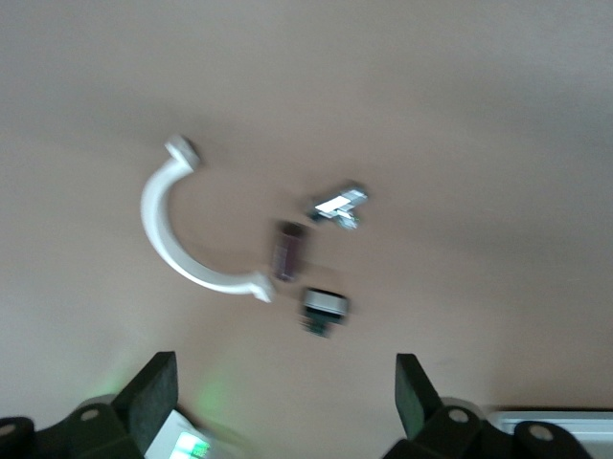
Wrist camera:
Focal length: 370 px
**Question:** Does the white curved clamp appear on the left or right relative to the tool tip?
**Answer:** left

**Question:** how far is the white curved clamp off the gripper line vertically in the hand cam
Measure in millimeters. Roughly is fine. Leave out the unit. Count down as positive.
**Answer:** -114

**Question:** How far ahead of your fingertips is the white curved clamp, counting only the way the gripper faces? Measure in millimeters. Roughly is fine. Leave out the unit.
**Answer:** 209

